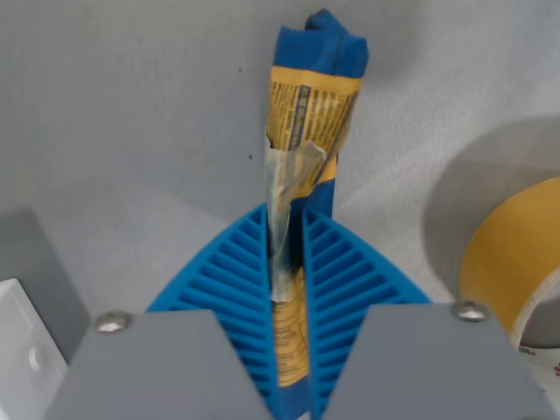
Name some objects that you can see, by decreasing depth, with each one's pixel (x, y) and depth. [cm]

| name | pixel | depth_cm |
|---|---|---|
| white plastic box | [32, 368] | 21.4 |
| yellow tape roll | [511, 262] | 19.2 |

